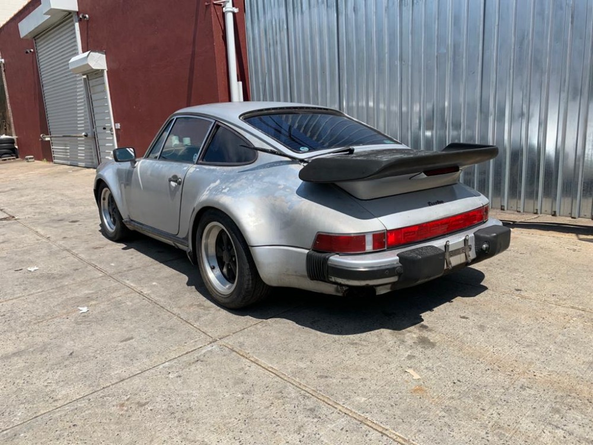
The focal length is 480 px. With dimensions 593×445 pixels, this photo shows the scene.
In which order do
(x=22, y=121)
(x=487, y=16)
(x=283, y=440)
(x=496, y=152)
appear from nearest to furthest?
(x=283, y=440) → (x=496, y=152) → (x=487, y=16) → (x=22, y=121)

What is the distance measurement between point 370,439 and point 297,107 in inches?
116

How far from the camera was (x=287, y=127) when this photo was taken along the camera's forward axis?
12.8 feet

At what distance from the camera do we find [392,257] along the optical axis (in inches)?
116

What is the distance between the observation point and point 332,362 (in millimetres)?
2879

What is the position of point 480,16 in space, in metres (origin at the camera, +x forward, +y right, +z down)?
(6.03, 2.30, -2.59)

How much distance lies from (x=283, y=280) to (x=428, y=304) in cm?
120

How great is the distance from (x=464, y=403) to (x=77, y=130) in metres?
16.5

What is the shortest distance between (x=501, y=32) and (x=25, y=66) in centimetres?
1870

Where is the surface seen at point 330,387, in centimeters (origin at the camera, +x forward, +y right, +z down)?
(262, 18, 90)

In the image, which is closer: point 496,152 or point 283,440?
point 283,440

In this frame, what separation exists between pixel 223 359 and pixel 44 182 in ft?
38.1

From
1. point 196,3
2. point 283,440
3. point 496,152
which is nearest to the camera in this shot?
point 283,440

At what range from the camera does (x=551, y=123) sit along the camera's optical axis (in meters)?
5.68

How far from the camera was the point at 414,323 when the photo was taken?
3.37 meters

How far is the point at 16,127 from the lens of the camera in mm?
21844

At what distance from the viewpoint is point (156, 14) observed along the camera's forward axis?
10.6 metres

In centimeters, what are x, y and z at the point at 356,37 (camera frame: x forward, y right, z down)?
(742, 93, -285)

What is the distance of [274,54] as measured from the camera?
8781 mm

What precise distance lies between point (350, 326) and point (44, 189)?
33.2 ft

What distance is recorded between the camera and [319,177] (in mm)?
2982

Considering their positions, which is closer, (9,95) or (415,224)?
(415,224)
